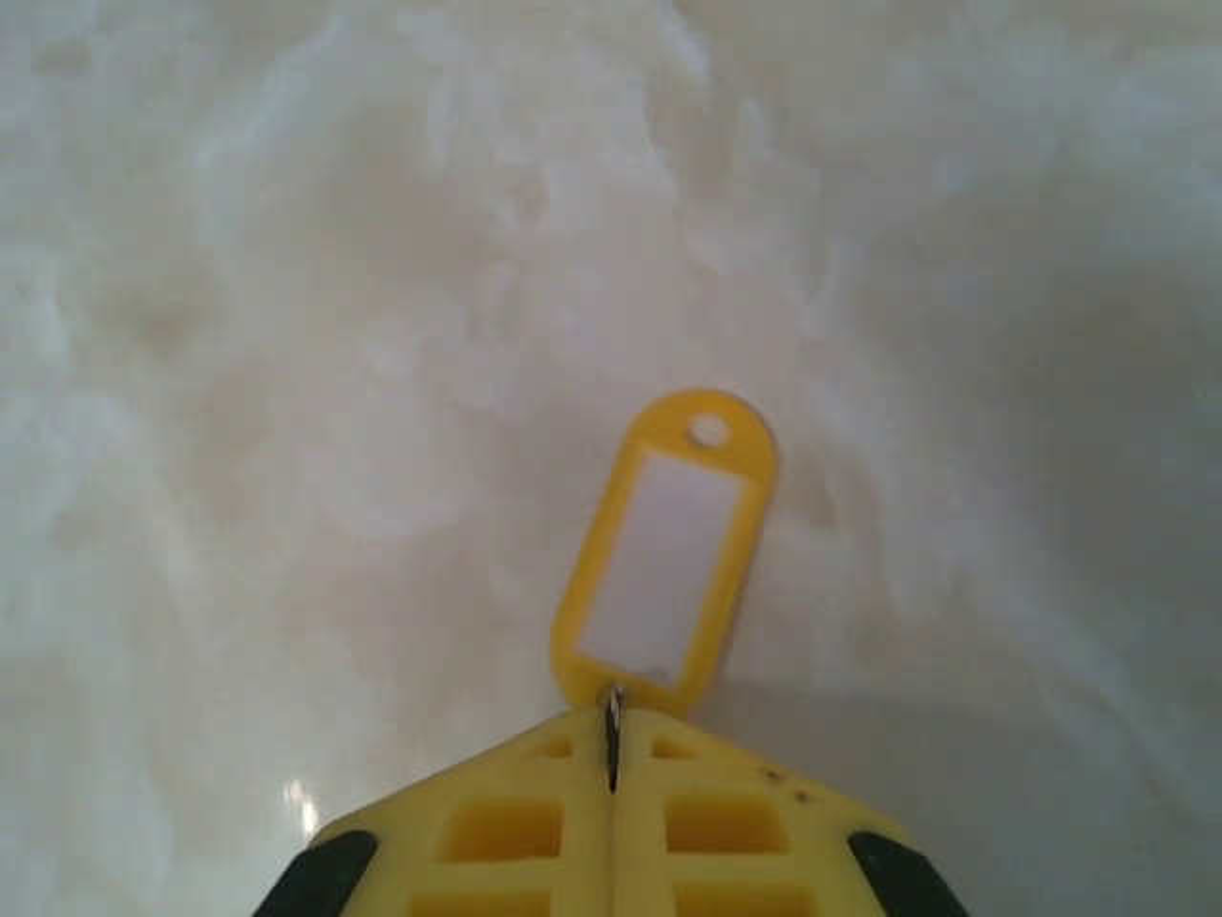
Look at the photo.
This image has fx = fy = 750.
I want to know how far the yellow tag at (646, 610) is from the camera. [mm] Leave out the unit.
102
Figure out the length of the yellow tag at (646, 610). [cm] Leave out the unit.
4
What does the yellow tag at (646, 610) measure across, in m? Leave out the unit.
0.02
